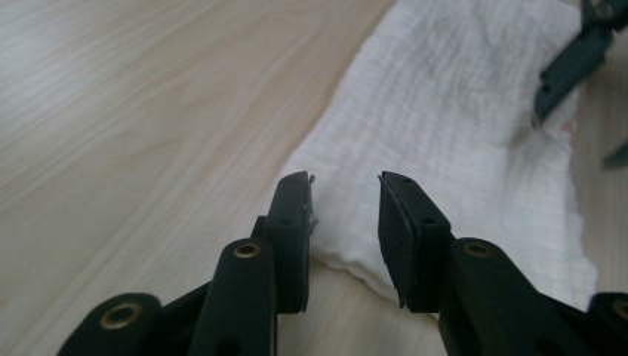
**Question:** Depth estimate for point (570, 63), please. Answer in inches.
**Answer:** about 5.7 inches

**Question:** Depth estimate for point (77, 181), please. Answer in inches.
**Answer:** about 5.2 inches

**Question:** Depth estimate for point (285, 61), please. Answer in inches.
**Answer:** about 7.5 inches

